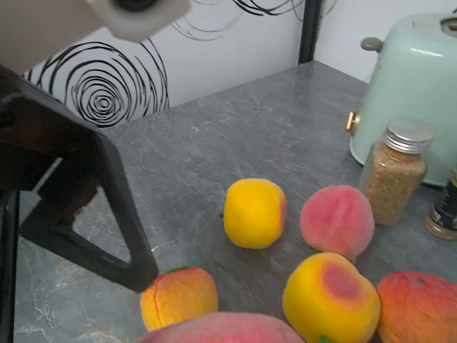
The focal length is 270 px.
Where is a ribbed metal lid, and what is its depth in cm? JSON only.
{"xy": [409, 136], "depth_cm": 26.0}
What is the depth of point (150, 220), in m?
0.37
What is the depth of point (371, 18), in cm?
57.7
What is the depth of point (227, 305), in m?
0.28
